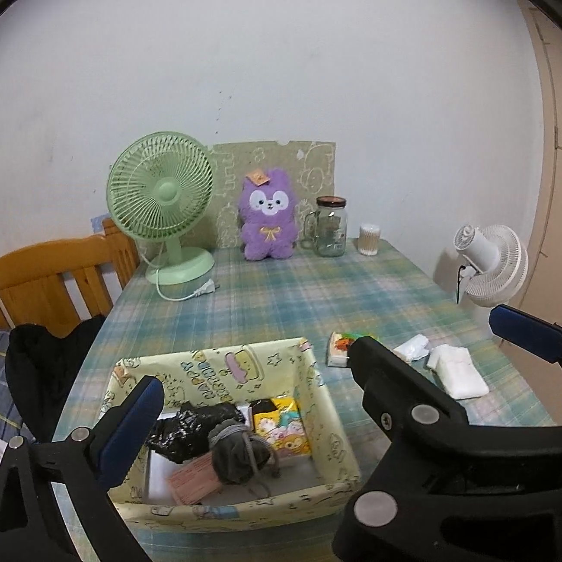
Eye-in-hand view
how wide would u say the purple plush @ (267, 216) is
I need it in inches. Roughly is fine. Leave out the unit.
5

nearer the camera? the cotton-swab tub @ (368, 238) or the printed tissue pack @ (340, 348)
printed tissue pack

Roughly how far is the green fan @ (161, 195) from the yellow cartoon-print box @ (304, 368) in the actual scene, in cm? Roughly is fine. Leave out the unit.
38

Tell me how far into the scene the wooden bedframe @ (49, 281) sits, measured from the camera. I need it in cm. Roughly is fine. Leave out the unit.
63

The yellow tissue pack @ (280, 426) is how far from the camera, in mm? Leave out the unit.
244

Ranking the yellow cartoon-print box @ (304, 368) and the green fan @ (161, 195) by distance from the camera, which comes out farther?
green fan

